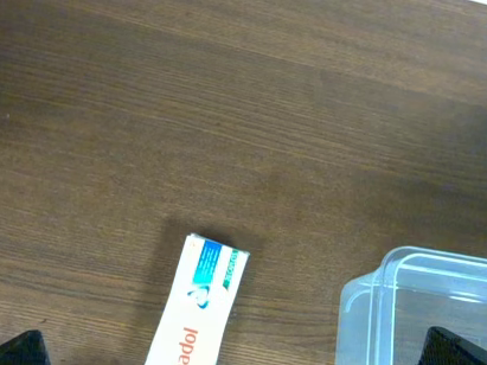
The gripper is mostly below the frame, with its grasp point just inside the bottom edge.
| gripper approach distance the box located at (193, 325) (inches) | 5.8 |
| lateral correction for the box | left |
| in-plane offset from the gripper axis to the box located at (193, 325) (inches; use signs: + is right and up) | (-1.3, -4.9) |
